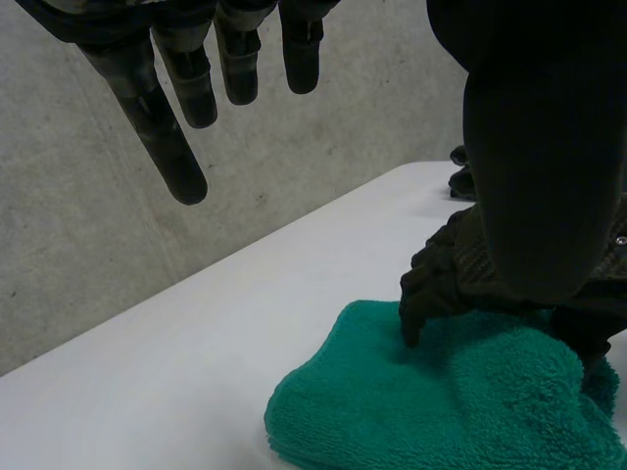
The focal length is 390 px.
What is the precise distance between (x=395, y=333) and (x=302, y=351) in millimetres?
118

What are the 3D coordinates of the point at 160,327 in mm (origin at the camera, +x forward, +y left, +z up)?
(537, 216, -125)

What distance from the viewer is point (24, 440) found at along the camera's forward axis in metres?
0.39

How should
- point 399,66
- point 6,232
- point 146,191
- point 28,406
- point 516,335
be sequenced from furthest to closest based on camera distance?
point 399,66
point 146,191
point 6,232
point 28,406
point 516,335

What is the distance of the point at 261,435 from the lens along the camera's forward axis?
312mm

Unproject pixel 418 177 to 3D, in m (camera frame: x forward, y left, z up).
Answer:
(0.846, -0.229, 0.134)

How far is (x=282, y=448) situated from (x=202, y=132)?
554mm

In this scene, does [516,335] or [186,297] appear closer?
[516,335]

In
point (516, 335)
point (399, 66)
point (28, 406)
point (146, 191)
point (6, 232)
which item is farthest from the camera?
point (399, 66)

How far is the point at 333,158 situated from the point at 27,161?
0.56 metres

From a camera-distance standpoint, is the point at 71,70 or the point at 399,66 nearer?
the point at 71,70

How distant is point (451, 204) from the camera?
25.66 inches

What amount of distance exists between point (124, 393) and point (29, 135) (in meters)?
0.38

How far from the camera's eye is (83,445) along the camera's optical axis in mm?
360

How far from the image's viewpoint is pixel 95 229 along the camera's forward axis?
0.59 meters

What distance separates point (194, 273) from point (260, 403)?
0.40 meters

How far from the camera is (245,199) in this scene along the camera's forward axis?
74.5cm

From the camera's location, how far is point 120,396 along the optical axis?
41.5cm

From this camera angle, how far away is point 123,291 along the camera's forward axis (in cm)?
62.9

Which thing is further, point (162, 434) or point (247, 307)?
point (247, 307)

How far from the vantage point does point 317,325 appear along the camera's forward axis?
17.00 inches

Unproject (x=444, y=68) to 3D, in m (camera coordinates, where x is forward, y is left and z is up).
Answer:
(1.074, -0.365, 0.479)

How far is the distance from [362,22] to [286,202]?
1.494 feet
